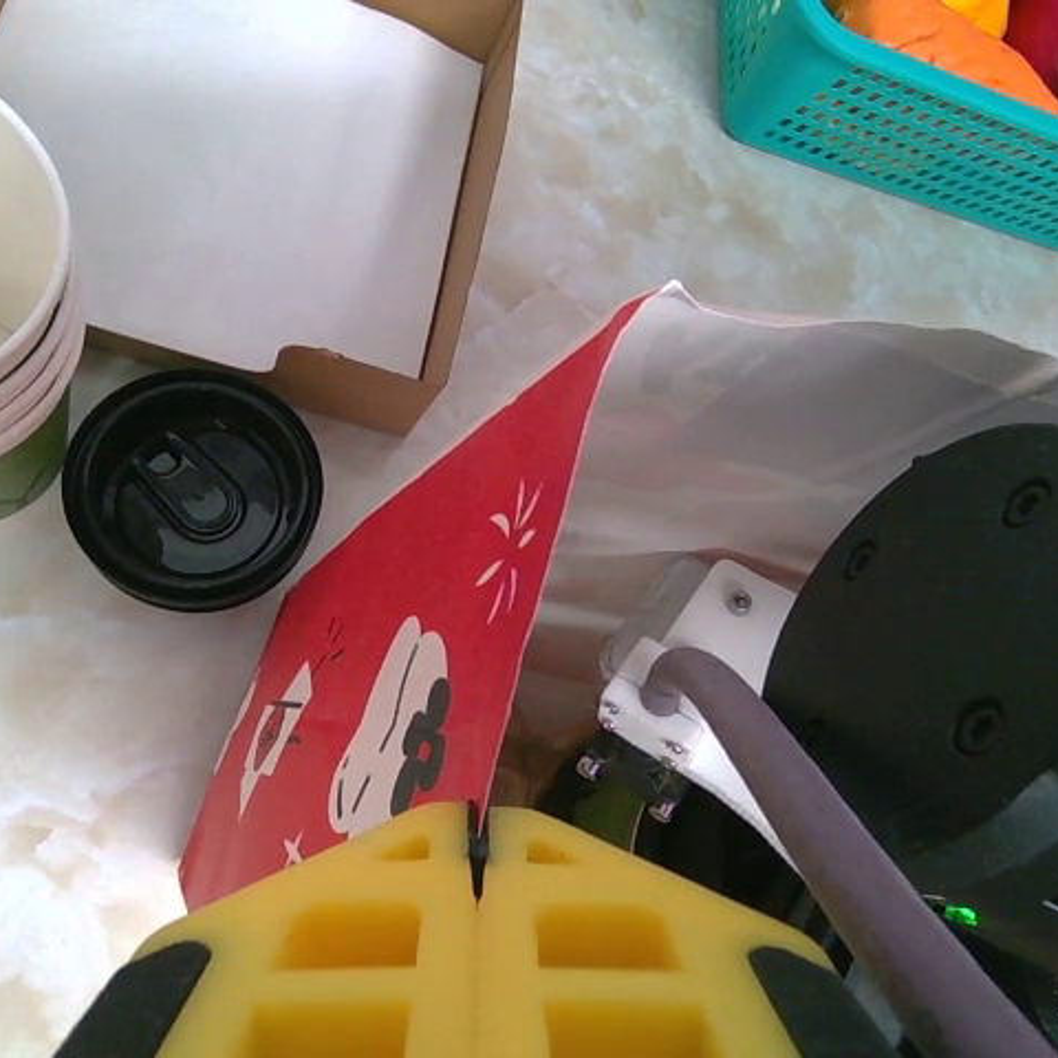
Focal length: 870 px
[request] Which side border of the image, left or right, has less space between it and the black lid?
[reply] Left.
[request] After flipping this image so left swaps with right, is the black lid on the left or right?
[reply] Right.
